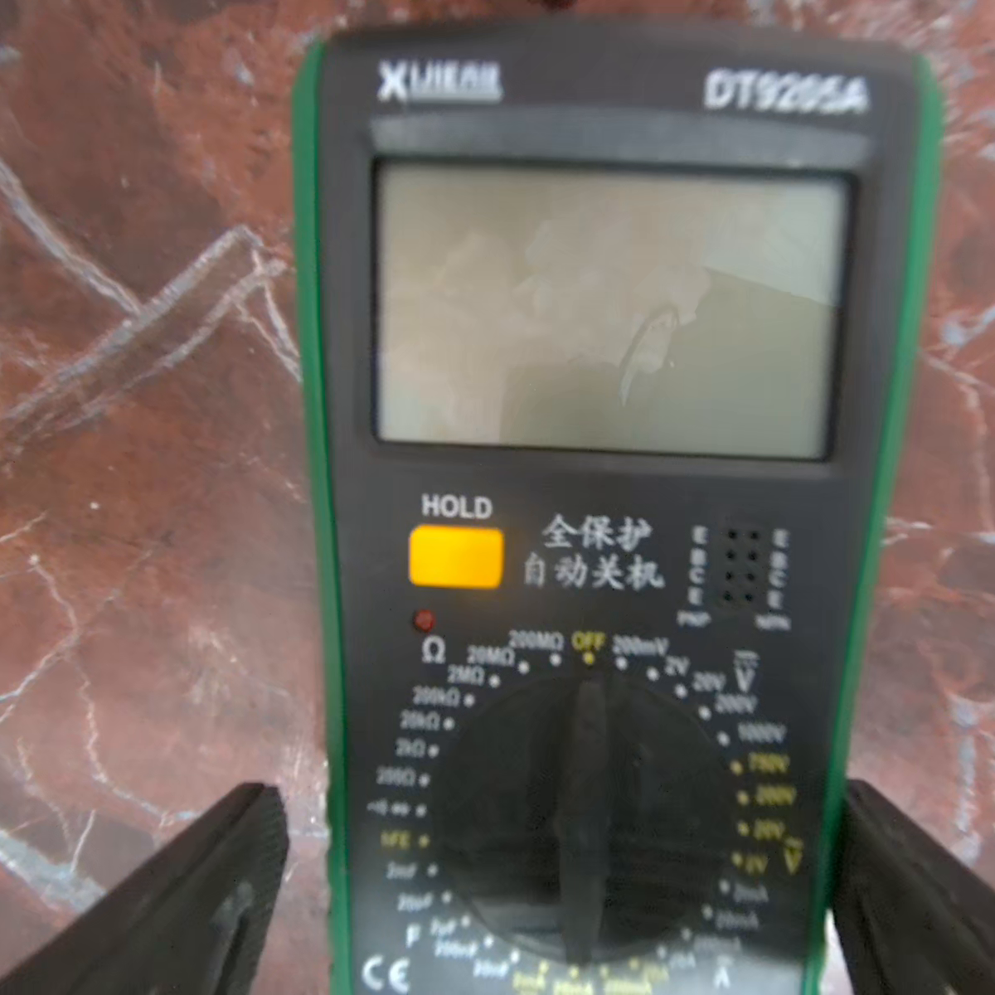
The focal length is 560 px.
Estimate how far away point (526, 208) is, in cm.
7.4
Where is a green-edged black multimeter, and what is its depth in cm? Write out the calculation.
Location: (609, 310)
Opposite edges: (315, 506), (885, 506)
Span in the image = 885 - 315 = 570 px
True span ≈ 7.9 cm
Depth = focal length * true span / span in the image = 560 * 7.9 / 570 = 7.8 cm
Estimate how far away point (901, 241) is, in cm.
7.2
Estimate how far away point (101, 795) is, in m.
0.11
